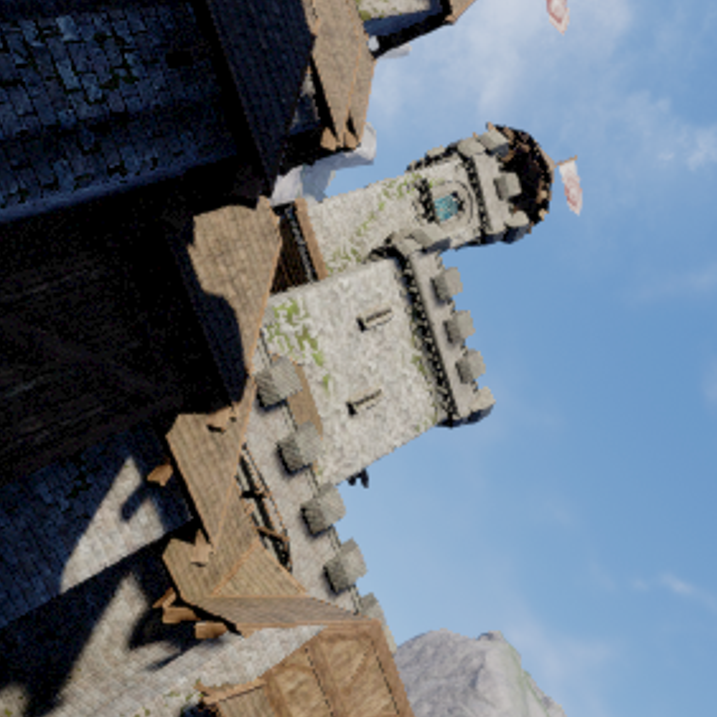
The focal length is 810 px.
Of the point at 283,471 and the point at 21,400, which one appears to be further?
the point at 283,471

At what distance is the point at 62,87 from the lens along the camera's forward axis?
8.97m

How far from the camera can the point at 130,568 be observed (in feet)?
61.3

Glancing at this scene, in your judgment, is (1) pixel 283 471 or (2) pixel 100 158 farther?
(1) pixel 283 471

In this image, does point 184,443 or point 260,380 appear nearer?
point 184,443

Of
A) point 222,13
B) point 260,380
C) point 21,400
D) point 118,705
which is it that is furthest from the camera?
point 260,380

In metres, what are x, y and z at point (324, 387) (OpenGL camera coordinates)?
(-1.57, -1.74, -42.59)

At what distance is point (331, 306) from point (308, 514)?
12373 mm

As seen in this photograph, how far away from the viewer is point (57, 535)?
14.8m

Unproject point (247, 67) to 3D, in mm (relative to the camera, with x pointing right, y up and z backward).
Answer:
(-1233, 3369, -10324)

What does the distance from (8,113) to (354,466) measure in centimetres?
3604

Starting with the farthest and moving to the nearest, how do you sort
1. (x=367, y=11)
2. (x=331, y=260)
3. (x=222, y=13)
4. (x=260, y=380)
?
1. (x=331, y=260)
2. (x=260, y=380)
3. (x=367, y=11)
4. (x=222, y=13)

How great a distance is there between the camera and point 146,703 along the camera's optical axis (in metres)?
15.7

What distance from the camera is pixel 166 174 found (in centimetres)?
1122

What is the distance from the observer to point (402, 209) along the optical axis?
49455mm

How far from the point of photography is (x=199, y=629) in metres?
17.0

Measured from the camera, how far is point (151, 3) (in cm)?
981

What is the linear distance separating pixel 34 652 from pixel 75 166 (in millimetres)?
12167

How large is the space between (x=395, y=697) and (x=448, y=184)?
38.0m

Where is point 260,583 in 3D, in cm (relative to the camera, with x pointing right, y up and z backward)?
(-247, -594, -2106)

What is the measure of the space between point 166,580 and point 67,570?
4526 millimetres

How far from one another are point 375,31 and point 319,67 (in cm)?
1288

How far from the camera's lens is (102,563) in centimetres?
1527
